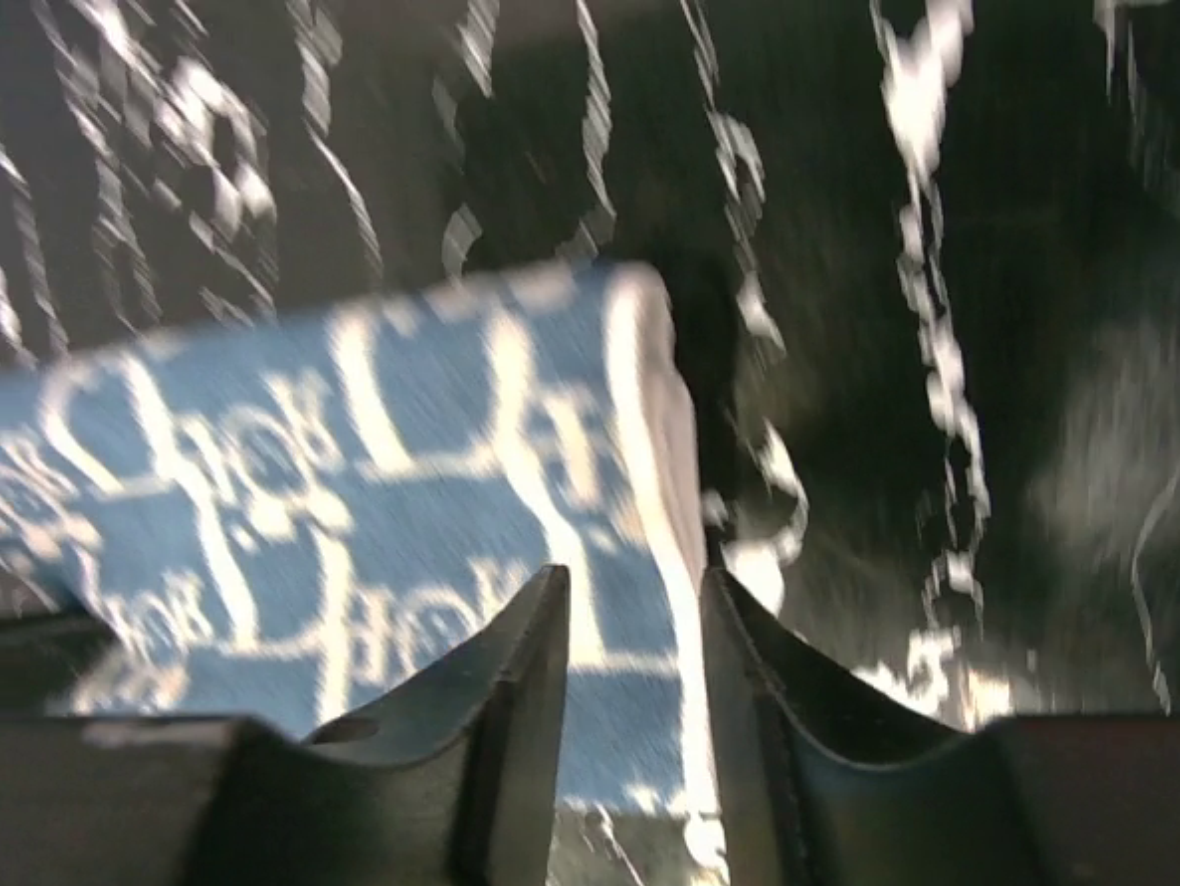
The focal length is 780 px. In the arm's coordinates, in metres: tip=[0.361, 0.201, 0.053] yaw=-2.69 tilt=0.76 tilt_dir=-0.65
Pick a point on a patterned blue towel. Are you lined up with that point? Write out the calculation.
Patterned blue towel: at (297, 506)
Where the gripper would land, going straight down: (672, 557)
Gap right in the image ≈ -0.104 m
Gap up in the image ≈ 0.003 m
Image right, in the arm's axes = (cos(yaw), sin(yaw)) = (cos(-2.69), sin(-2.69)) = (-0.900, -0.436)
Image up, in the arm's axes = (-sin(yaw), cos(yaw)) = (0.436, -0.900)
Move = gap right · image right + gap up · image up = -0.104 · (-0.900, -0.436) + 0.003 · (0.436, -0.900) = (0.095, 0.043) m
Goal = tip + move = (0.361, 0.201) + (0.095, 0.043) = (0.456, 0.244) m
Length of the move = √(0.095² + 0.043²) = 0.104 m
Lined up (within 0.02 m)? 0.104 ≥ 0.02, so no
